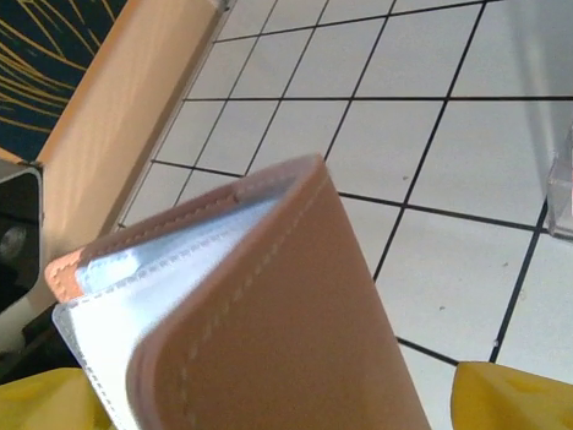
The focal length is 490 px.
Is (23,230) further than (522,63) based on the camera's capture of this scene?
No

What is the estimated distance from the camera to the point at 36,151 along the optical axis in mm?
643

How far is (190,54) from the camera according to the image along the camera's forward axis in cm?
78.5

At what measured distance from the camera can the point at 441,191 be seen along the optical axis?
37.7 cm

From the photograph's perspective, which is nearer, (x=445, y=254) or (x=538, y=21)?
(x=445, y=254)

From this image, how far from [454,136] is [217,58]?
40.2 centimetres

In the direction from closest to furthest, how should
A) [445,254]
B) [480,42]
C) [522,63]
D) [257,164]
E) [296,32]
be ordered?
[445,254]
[522,63]
[480,42]
[257,164]
[296,32]

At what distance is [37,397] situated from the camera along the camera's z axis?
0.075 metres

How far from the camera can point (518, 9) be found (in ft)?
1.327

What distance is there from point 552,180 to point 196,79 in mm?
526

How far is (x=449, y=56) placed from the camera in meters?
0.428

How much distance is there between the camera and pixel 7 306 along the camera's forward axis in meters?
0.137

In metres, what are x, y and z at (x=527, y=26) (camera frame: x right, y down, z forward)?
(0.191, -0.150, 0.393)

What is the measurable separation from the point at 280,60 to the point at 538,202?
353 mm

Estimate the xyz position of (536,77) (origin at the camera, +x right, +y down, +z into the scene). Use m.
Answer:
(0.186, -0.102, 0.369)

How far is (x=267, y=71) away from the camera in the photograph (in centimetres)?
59.0

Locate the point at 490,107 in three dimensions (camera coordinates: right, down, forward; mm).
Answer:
(157, -84, 382)

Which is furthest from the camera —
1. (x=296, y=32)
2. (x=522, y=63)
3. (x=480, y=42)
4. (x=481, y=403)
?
(x=296, y=32)

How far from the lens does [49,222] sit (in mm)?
672

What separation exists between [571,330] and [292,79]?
38.0 cm

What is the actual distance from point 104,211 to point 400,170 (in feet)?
1.605

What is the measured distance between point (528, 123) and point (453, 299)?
0.140m

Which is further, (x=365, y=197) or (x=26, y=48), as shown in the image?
(x=26, y=48)
